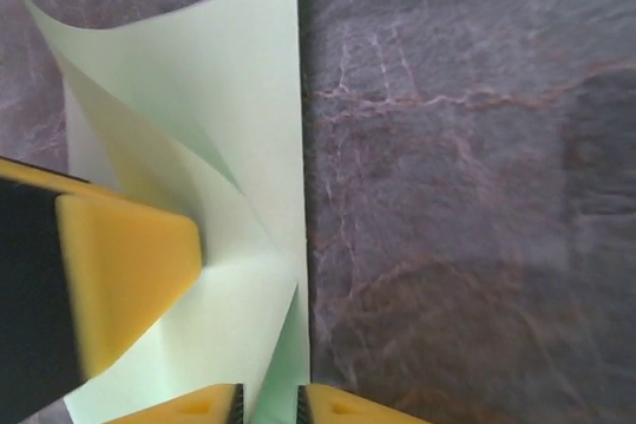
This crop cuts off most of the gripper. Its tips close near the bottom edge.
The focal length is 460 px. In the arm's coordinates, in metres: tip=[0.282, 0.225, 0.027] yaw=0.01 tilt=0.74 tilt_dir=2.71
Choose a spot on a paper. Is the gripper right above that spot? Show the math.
Paper: pixel (183, 98)
Where the gripper would land: (306, 381)
Offset right in the picture ≈ -0.036 m
Offset up in the picture ≈ 0.063 m
Picture right, in the arm's axes = (cos(yaw), sin(yaw)) = (cos(0.01), sin(0.01)) = (1.000, 0.010)
Picture up, in the arm's axes = (-sin(yaw), cos(yaw)) = (-0.010, 1.000)
Move = offset right * picture right + offset up * picture up = -0.036 * (1.000, 0.010) + 0.063 * (-0.010, 1.000) = (-0.037, 0.063) m
New position = tip + move = (0.282, 0.225) + (-0.037, 0.063) = (0.245, 0.288) m
Distance to move = sqrt((-0.037)^2 + 0.063^2) = 0.073 m
Lined up (within 0.02 m)? 0.073 >= 0.02, so no
